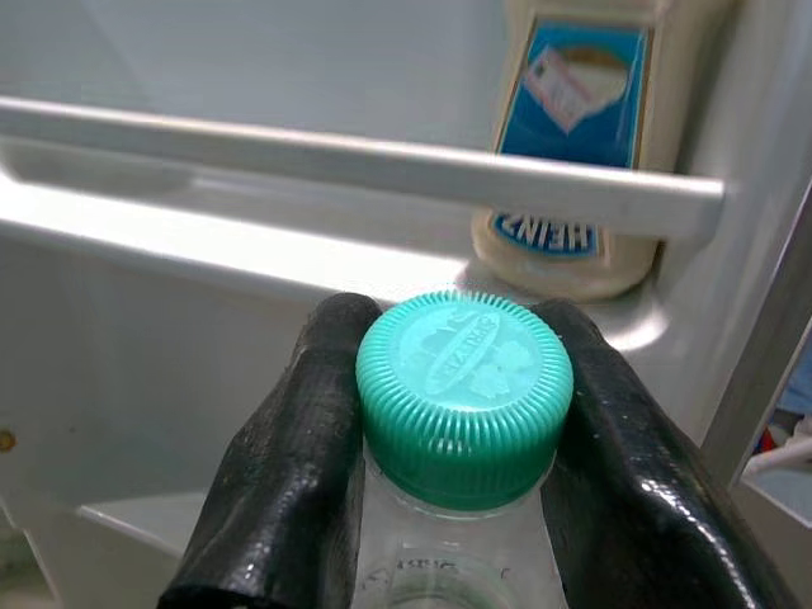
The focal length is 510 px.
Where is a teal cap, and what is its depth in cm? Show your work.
Location: (463, 373)
Edges: (464, 293), (464, 510)
Size in pixels = 510 - 293 = 217 px
Physical size ~ 3.2 cm
Depth = focal length * physical size / size in pixels = 510 * 3.2 / 217 = 7.5 cm
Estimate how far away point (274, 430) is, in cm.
6.0
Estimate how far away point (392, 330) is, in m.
0.076
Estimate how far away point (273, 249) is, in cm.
19.7
